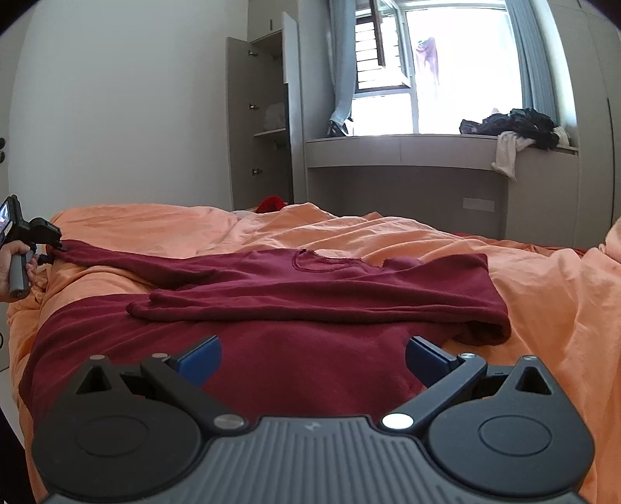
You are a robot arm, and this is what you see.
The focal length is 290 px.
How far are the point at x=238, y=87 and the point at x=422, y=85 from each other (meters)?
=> about 1.58 meters
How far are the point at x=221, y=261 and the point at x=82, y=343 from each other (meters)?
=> about 0.32 meters
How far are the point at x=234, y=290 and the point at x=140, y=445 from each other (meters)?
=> about 0.29 meters
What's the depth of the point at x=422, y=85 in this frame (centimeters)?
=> about 205 centimeters
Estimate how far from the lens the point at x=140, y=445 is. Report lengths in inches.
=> about 2 inches
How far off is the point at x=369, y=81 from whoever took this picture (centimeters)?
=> about 215 centimeters
